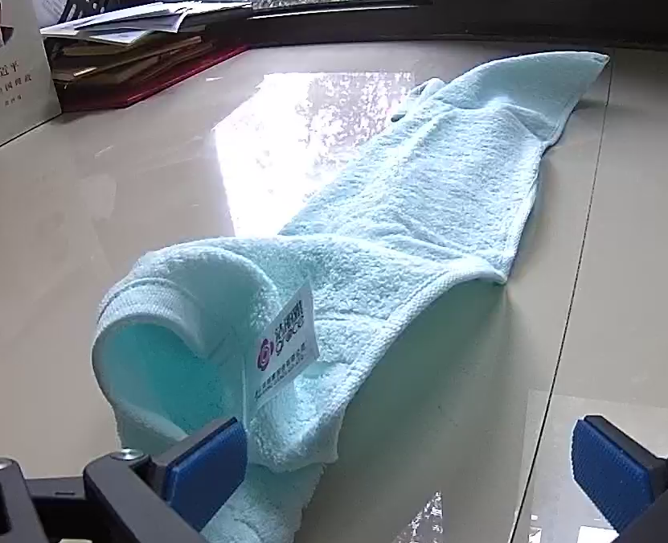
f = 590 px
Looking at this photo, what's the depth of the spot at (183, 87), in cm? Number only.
77.2
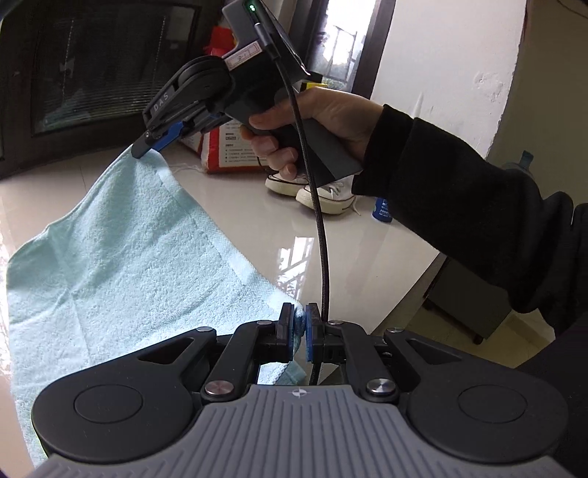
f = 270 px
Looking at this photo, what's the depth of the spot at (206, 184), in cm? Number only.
65.1
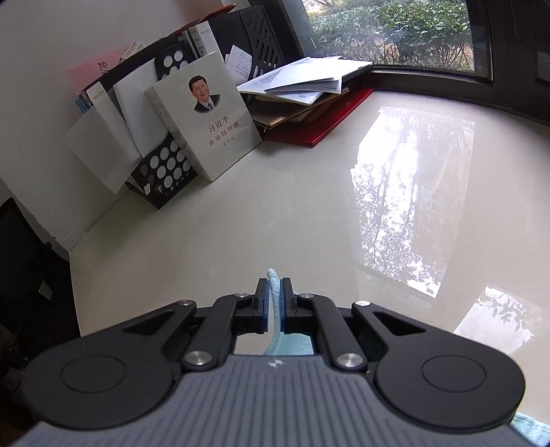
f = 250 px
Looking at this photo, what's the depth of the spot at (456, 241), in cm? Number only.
24.0
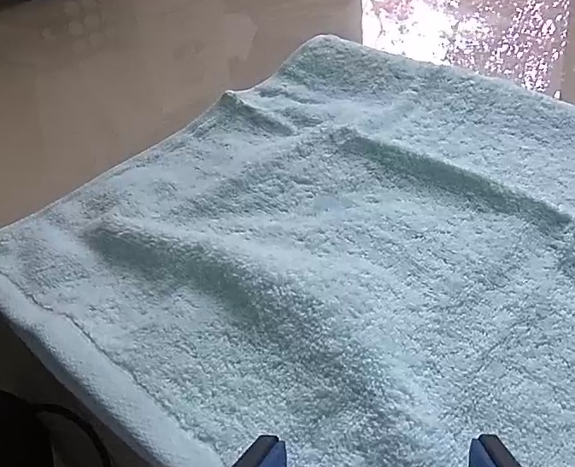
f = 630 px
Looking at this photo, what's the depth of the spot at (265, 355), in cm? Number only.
21.8
